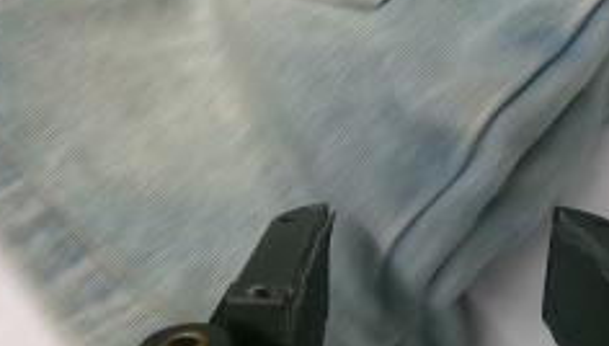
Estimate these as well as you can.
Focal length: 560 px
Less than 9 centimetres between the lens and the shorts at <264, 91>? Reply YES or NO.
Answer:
NO
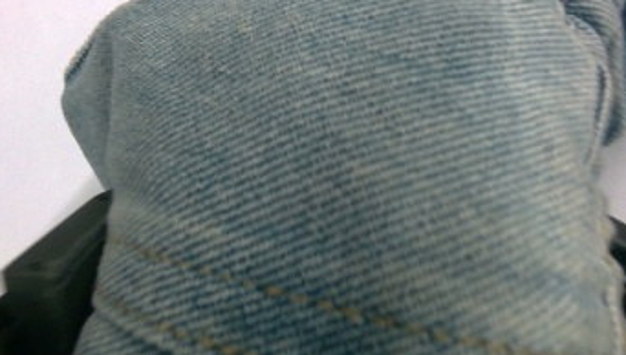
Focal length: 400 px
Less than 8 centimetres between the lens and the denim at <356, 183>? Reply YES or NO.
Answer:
YES
